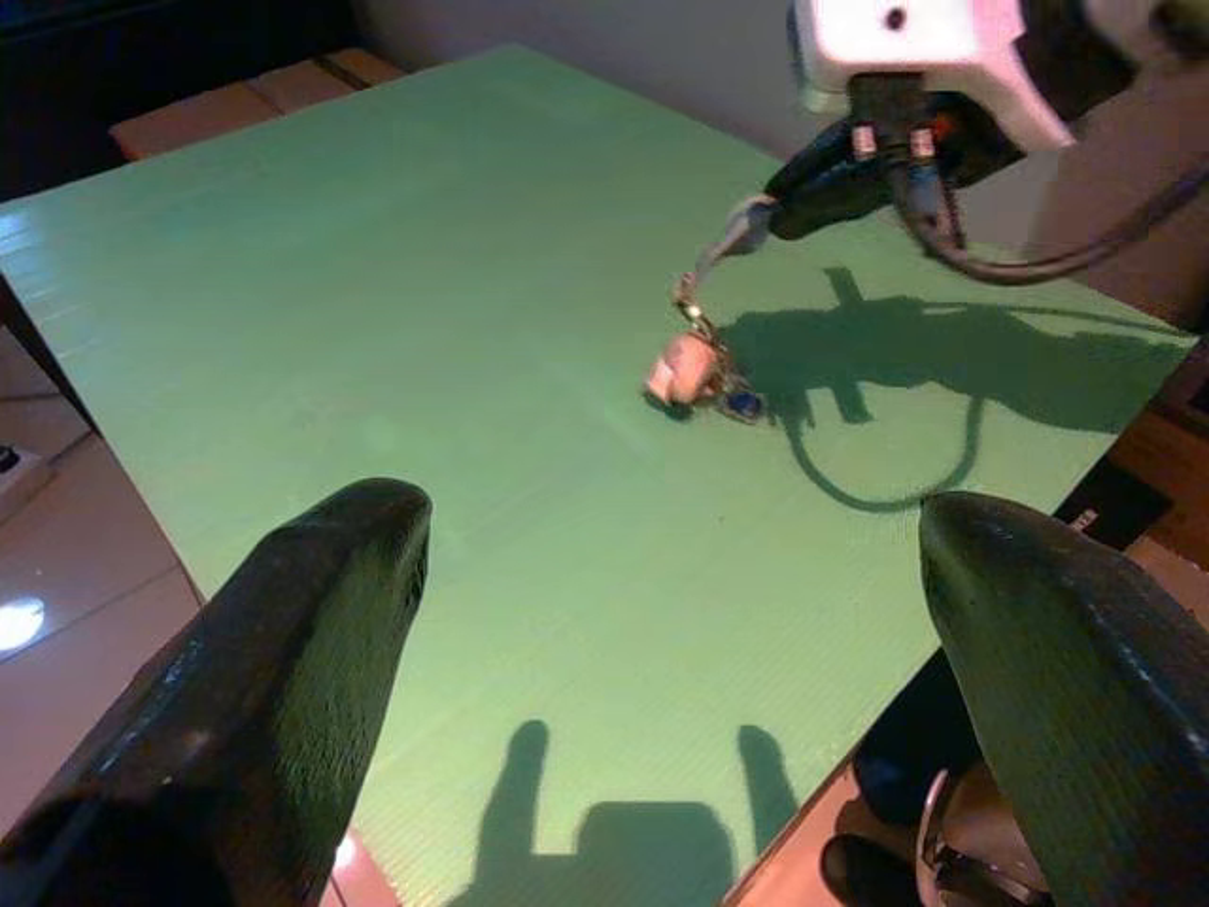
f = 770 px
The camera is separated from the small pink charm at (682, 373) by 36.9 cm.
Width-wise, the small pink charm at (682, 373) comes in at 2.8 cm.
